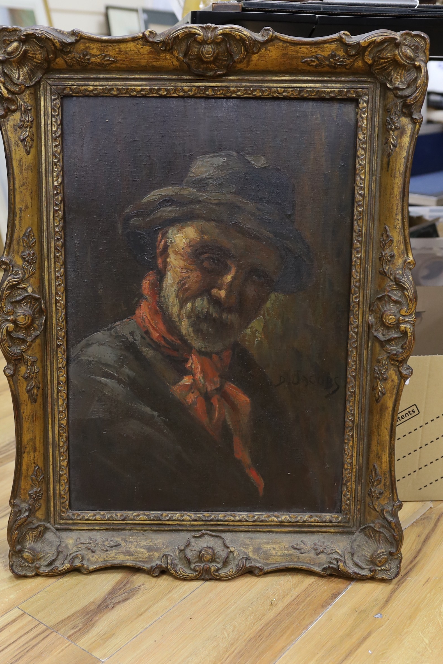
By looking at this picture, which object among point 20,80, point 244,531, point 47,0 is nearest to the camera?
point 20,80

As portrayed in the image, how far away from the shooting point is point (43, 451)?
3.38 ft

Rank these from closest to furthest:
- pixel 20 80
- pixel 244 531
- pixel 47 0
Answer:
1. pixel 20 80
2. pixel 244 531
3. pixel 47 0

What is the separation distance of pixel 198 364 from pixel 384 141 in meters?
0.46

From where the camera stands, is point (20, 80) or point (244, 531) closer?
point (20, 80)

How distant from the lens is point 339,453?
3.46 feet

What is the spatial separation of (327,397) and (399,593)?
1.14ft

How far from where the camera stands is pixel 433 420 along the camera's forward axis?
4.13ft

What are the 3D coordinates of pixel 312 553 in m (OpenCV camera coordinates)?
(0.15, 0.38, 1.06)

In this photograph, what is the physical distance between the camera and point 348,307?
1.01 m

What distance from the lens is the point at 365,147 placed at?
37.9 inches

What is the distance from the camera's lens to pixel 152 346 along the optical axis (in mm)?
1022

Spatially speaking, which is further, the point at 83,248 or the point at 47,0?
the point at 47,0

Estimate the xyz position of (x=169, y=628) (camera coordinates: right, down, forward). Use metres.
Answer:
(-0.08, 0.46, 0.96)

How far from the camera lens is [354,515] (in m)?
1.06

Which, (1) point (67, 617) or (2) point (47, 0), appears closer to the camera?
(1) point (67, 617)

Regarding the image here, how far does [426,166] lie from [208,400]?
122 centimetres

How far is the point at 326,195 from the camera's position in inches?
38.6

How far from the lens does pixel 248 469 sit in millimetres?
1060

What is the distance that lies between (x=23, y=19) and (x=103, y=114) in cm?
244

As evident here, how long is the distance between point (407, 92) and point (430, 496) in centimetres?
81

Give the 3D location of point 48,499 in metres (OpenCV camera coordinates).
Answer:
(-0.29, 0.28, 1.05)

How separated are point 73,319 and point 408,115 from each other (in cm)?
61
